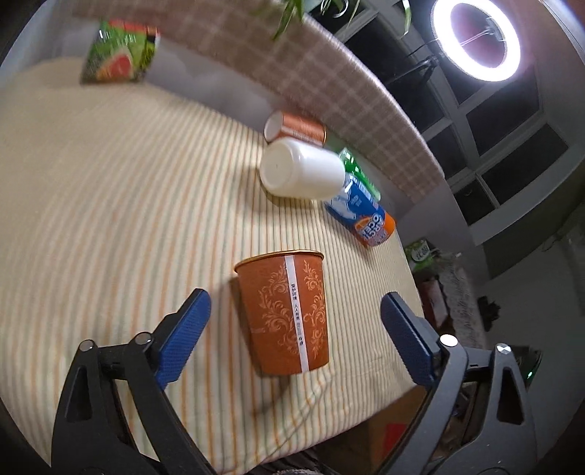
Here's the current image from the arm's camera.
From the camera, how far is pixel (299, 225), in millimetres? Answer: 286
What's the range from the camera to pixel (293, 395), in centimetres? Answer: 15.9
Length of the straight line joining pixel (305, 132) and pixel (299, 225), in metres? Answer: 0.151
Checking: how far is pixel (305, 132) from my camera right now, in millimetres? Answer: 326
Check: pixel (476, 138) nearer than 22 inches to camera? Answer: no
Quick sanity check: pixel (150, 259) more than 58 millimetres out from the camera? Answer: yes
